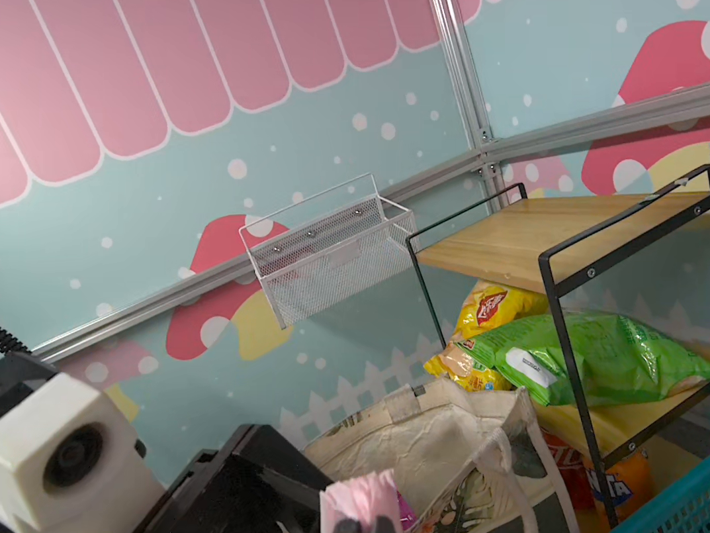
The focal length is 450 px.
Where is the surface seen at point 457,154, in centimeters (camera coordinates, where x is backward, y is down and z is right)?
(-87.6, -20.1, 20.1)

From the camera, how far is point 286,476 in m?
0.19

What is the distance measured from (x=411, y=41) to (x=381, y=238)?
1.243 feet

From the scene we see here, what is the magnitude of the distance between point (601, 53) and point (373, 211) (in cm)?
39.5

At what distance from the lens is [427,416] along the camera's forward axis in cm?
51.6

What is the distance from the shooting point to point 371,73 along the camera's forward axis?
81.6 cm

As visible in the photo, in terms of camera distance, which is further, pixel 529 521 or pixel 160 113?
pixel 160 113

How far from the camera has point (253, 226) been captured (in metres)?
0.77

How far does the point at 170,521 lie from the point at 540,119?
0.76 metres

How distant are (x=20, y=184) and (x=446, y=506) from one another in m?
0.71

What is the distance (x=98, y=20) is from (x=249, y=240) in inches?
14.42

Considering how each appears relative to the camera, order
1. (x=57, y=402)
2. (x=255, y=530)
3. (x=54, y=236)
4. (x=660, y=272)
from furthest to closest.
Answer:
(x=54, y=236), (x=660, y=272), (x=255, y=530), (x=57, y=402)

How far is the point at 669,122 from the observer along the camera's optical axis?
510 millimetres

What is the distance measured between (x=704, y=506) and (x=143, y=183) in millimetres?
822

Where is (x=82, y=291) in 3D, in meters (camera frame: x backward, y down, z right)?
(-0.707, 0.039, -0.426)

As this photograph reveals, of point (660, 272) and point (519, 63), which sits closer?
point (660, 272)

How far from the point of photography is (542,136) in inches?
27.59

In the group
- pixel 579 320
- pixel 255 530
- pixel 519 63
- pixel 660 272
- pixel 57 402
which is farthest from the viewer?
pixel 519 63

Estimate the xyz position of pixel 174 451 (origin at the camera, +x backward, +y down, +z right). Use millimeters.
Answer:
(-764, 303, -314)

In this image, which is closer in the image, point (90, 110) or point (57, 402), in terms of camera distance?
point (57, 402)

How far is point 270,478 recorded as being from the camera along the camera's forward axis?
0.19m

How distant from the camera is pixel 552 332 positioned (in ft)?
1.49

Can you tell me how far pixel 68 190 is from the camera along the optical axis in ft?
2.27
